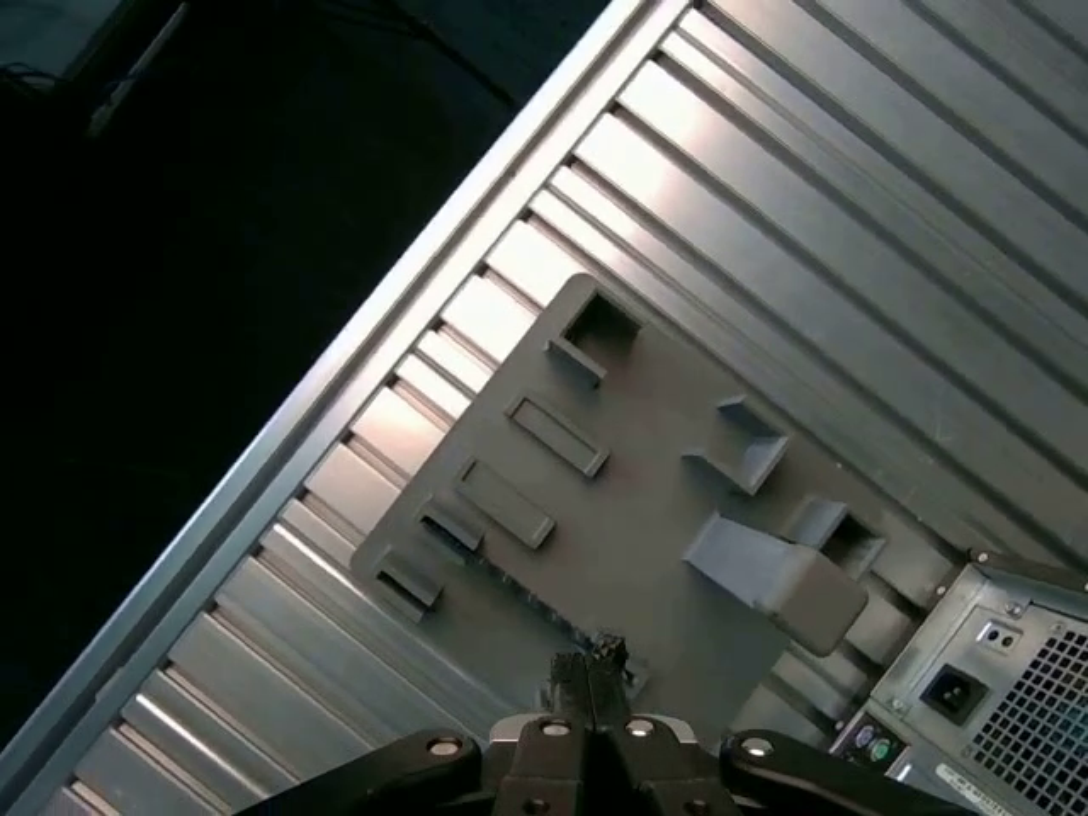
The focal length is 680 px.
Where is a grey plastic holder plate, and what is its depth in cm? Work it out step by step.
Position in the image: (553, 517)
Edges: (462, 415), (775, 661)
Apparent span = sqrt((775 - 462)^2 + (661 - 415)^2) = 398 px
Real span: about 21.8 cm
Distance = focal length * real span / apparent span = 680 * 21.8 / 398 = 37.2 cm
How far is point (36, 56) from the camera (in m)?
1.073
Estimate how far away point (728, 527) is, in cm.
33.7
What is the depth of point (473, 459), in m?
0.355
